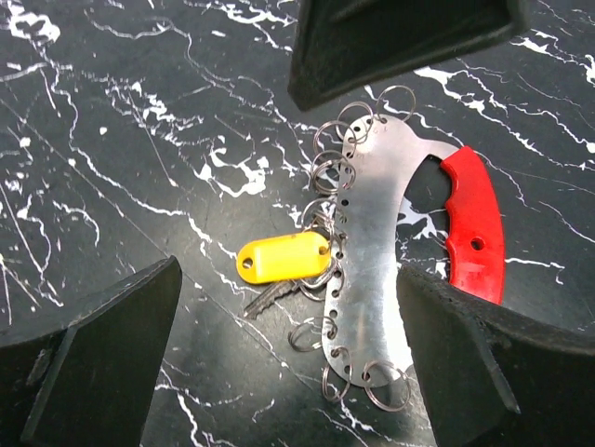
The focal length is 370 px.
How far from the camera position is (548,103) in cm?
22.3

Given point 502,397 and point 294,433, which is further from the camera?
point 294,433

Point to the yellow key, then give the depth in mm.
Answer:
(284, 256), 181 mm

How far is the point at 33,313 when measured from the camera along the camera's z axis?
0.615ft

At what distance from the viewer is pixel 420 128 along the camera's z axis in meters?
0.220

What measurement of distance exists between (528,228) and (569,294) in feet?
0.125

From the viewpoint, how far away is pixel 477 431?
8.5 centimetres

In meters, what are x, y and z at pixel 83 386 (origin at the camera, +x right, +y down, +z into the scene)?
(-0.047, 0.036, 0.082)

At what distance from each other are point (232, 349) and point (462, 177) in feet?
0.501

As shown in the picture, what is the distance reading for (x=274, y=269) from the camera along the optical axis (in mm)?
181

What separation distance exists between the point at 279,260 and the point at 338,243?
0.114ft

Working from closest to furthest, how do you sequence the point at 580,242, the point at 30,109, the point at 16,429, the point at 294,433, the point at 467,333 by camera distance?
the point at 16,429, the point at 467,333, the point at 294,433, the point at 580,242, the point at 30,109

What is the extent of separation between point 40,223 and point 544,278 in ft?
0.903

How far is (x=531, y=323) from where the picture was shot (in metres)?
0.086

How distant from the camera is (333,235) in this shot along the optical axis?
0.196 metres

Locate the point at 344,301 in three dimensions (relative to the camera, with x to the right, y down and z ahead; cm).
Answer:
(2.7, 3.8, 18.3)

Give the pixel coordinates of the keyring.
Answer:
(372,261)

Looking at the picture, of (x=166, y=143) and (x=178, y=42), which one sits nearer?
(x=166, y=143)

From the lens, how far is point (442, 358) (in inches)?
4.11
